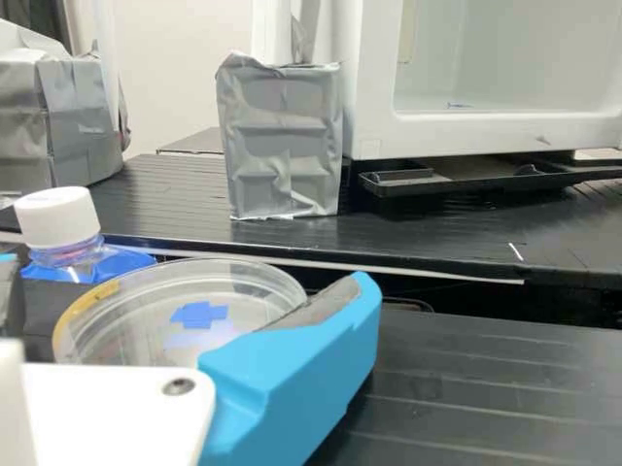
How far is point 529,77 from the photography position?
0.53m

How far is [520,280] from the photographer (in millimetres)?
261

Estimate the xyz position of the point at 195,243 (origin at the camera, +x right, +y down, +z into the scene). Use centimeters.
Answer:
(-8.3, 0.7, 29.6)

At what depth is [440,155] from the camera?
37.2 centimetres

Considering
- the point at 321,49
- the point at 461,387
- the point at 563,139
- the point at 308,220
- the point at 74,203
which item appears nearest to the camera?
the point at 461,387

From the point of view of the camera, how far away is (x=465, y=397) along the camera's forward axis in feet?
0.50

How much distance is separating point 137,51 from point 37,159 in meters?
0.83

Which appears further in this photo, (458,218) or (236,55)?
(458,218)

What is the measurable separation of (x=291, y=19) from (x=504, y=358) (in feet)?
0.94

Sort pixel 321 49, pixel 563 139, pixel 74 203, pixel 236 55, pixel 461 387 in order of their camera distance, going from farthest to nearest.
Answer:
pixel 563 139, pixel 321 49, pixel 236 55, pixel 74 203, pixel 461 387

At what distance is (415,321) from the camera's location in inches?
7.61

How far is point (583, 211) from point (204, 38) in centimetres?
94.5

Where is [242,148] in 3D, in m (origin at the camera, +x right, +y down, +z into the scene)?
(-0.053, -0.063, 0.312)

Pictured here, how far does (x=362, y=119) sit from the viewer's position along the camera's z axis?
0.33 meters

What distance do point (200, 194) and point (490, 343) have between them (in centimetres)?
29.1

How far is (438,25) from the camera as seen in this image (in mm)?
611

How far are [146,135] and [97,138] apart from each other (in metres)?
0.79

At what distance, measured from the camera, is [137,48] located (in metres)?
1.05

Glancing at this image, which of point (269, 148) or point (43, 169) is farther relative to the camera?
point (43, 169)

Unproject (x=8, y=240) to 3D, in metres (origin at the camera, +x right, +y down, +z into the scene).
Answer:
(-0.225, 0.006, 0.314)

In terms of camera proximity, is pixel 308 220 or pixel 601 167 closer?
pixel 308 220

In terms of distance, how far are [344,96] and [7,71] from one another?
260mm

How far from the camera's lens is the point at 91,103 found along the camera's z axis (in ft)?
1.29
